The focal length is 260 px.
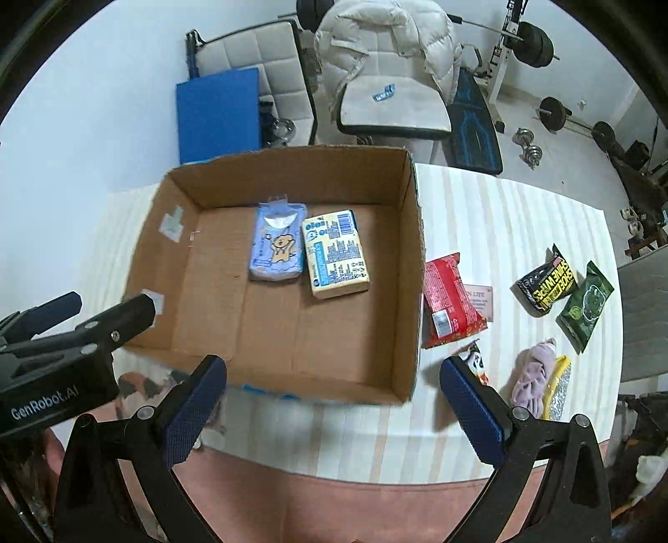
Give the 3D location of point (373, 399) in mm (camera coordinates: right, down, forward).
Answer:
(33, 95, 194)

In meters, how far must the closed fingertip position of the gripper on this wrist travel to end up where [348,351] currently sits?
0.176

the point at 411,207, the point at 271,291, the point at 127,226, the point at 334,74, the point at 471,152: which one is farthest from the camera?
the point at 471,152

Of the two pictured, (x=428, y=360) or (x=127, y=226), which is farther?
(x=127, y=226)

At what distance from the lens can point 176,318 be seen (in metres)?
0.337

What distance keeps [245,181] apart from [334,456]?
37.8cm

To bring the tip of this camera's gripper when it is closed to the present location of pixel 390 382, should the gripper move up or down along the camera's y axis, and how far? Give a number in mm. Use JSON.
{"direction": "down", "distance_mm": 80}

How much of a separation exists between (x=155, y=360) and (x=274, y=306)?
0.164 metres

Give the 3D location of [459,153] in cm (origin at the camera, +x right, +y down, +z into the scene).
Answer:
(64.2, -65.1, 106.6)

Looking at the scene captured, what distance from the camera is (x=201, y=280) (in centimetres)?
34.7

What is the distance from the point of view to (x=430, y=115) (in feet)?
2.498

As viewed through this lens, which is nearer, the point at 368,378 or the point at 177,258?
the point at 368,378

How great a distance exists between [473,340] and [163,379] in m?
0.458

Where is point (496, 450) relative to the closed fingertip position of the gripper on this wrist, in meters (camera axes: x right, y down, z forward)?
(0.052, 0.018, -0.072)

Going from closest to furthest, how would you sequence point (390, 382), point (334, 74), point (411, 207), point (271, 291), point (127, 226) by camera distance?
1. point (411, 207)
2. point (390, 382)
3. point (271, 291)
4. point (127, 226)
5. point (334, 74)

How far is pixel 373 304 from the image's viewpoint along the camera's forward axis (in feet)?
1.011

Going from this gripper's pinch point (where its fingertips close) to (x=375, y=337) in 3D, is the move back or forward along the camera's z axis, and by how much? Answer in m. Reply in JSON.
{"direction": "forward", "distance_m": 0.168}

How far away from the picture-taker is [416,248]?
23.0cm

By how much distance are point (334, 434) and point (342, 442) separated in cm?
1.5

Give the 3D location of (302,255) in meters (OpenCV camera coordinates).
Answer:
(-0.037, -0.033, 0.313)

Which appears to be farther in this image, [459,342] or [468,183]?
[468,183]

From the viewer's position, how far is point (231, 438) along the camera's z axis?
0.291 meters

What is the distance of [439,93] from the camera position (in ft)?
2.640

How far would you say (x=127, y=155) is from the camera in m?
0.481

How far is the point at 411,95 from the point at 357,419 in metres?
1.096

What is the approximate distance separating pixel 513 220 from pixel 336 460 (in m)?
0.429

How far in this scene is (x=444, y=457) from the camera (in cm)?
25.3
